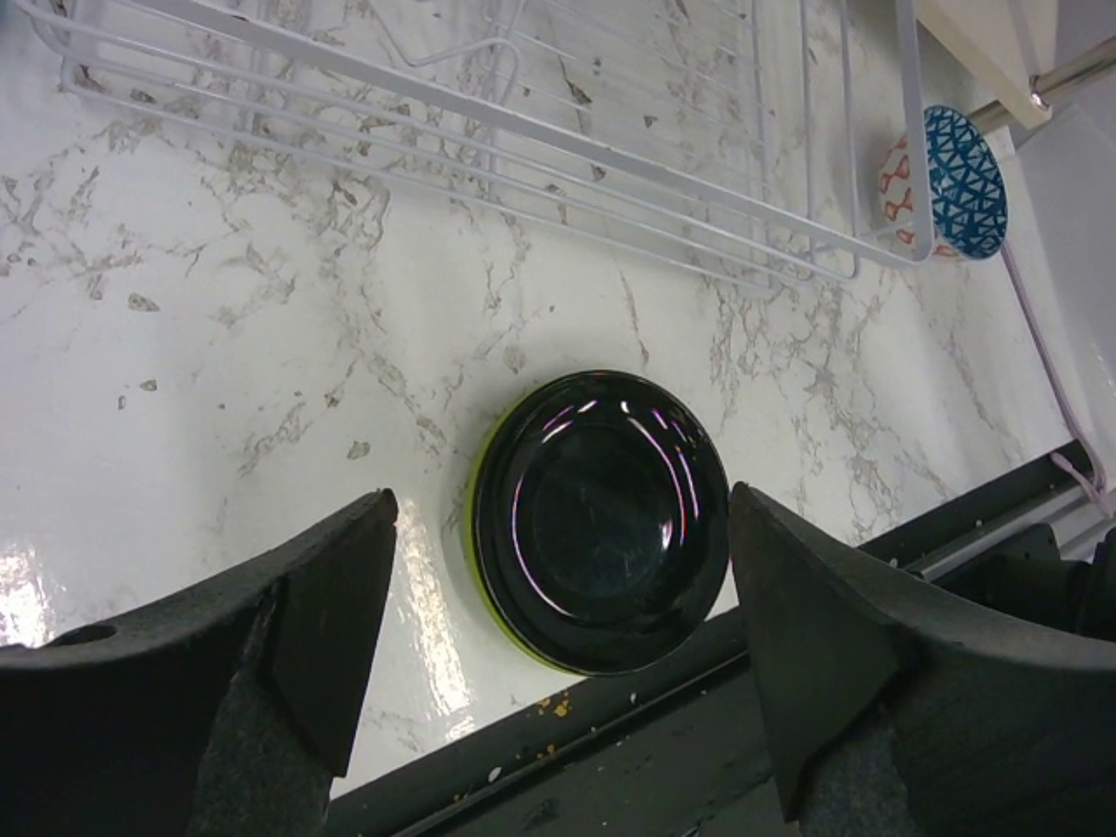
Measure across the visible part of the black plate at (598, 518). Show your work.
Physical size ≈ 14.5 cm
Edge pixels: (593, 674), (600, 372)
Size in pixels = sqrt((600 - 593)^2 + (674 - 372)^2) = 302 px
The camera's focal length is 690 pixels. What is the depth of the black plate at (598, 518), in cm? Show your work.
Distance = focal length * physical size / size in pixels = 690 * 14.5 / 302 = 33.1 cm
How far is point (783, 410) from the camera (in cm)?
44.5
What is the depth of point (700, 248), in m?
0.43
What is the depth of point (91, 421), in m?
0.26
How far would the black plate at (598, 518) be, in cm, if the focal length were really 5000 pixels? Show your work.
Distance = focal length * physical size / size in pixels = 5000 * 14.5 / 302 = 240.1 cm
